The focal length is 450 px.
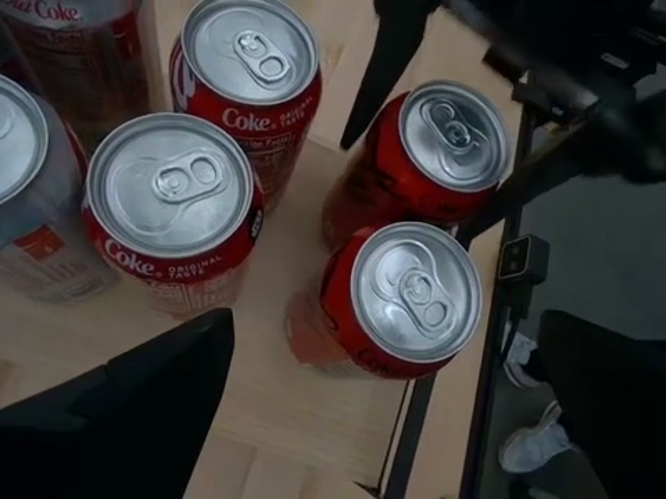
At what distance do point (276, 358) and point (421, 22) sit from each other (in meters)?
0.192

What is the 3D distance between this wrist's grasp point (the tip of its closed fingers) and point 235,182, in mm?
87

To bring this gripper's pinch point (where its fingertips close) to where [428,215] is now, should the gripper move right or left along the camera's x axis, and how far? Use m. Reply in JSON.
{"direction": "right", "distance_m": 0.028}

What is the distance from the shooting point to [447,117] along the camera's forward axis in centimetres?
19.6

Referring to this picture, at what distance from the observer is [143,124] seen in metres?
0.162

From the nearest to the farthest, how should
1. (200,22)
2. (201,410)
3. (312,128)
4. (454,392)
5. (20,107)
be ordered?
(201,410)
(20,107)
(200,22)
(454,392)
(312,128)

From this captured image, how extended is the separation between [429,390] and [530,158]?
0.447 feet

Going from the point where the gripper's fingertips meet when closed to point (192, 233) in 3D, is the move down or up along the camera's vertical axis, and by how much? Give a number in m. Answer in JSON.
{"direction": "up", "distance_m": 0.025}

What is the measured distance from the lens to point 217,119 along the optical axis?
0.588 feet

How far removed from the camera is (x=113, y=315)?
0.250 meters

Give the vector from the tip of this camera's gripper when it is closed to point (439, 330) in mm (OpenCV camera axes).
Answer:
(25, 10, 55)

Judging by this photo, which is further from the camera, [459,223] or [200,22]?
[459,223]

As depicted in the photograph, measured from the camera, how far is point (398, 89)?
530 mm

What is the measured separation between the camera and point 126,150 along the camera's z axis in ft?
0.519

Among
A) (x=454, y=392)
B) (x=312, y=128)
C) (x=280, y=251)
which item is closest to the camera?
(x=280, y=251)

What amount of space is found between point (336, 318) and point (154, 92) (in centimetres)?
15.1

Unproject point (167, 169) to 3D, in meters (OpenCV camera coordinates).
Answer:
(-0.057, -0.028, 0.158)

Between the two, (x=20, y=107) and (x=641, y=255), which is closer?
(x=20, y=107)

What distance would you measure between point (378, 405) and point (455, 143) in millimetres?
165

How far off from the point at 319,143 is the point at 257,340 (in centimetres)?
14.1

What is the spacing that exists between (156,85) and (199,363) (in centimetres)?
18.8

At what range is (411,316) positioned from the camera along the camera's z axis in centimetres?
16.3

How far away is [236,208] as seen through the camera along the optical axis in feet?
0.533

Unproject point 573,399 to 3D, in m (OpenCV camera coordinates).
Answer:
(0.050, 0.031, 0.091)

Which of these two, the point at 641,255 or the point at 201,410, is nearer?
the point at 201,410

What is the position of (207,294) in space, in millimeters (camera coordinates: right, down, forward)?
(-52, 19, 190)

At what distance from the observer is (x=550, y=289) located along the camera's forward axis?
1458mm
